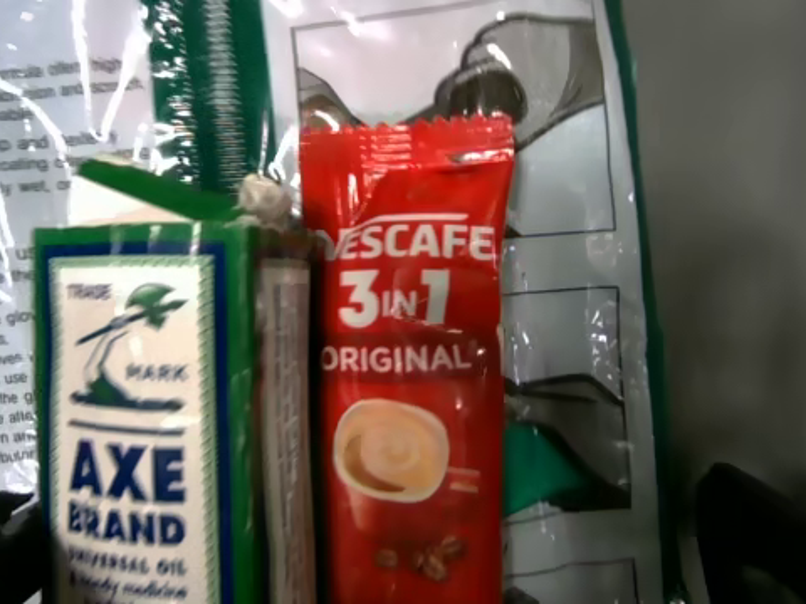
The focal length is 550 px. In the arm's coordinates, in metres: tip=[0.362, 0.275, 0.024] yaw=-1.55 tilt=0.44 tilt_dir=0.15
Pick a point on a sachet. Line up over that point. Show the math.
Sachet: pixel (410, 351)
Going straight down, the gripper lands at: (413, 496)
Gap right in the image: about 0.000 m
Gap up in the image: about 0.027 m
Image right, in the arm's axes = (cos(yaw), sin(yaw)) = (cos(-1.55), sin(-1.55)) = (0.021, -1.000)
Image up, in the arm's axes = (-sin(yaw), cos(yaw)) = (1.000, 0.021)
Move = gap right * image right + gap up * image up = 0.000 * (0.021, -1.000) + 0.027 * (1.000, 0.021) = (0.027, 0.001) m
Goal = tip + move = (0.362, 0.275) + (0.027, 0.001) = (0.389, 0.276) m
Distance to move = sqrt(0.027^2 + 0.001^2) = 0.027 m
Lined up before moving (within 0.02 m)? 0.027 >= 0.02, so no
